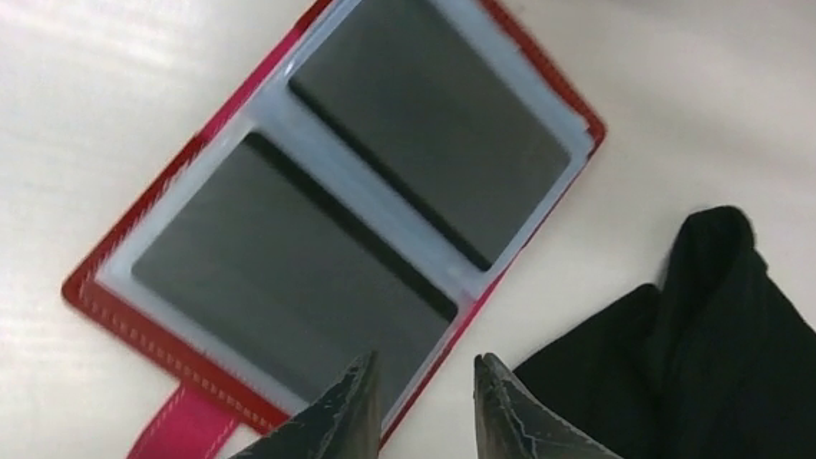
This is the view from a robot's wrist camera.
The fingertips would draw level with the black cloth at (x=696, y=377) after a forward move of 4 centimetres.
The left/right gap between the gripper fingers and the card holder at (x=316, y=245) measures 3 centimetres left.
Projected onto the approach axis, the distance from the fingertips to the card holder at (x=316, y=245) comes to 5 centimetres.
